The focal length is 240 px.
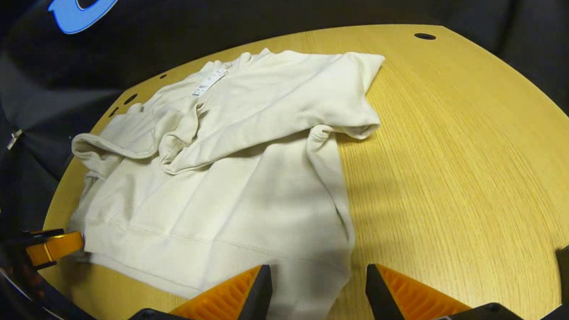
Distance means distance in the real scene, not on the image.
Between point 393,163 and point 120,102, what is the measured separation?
0.825 meters

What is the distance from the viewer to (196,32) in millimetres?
534

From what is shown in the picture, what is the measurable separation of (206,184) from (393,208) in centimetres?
18.8

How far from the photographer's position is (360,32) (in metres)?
0.497

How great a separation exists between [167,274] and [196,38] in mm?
664

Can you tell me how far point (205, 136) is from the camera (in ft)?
1.000

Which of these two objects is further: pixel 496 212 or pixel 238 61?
pixel 238 61

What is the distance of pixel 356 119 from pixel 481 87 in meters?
0.259

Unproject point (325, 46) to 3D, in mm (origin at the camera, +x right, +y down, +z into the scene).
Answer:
(83, -292, 462)

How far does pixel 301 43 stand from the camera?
0.504m

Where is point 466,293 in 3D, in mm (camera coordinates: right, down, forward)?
(134, 115, 106)

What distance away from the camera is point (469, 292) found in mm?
105

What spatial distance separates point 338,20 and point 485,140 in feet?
1.802

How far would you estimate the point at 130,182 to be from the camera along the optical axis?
0.280 m

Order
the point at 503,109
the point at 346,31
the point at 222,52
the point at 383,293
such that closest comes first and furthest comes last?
the point at 383,293 < the point at 503,109 < the point at 346,31 < the point at 222,52

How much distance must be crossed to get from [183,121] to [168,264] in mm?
217

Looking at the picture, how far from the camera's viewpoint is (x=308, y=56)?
412mm

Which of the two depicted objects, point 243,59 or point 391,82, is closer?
point 391,82

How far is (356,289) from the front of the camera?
14.1 cm

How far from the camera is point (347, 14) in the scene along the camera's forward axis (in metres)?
0.509

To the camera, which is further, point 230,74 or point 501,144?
point 230,74

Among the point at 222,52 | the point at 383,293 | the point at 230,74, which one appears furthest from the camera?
the point at 222,52

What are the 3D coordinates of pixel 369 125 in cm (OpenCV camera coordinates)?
(8.6, -4.1, 22.3)
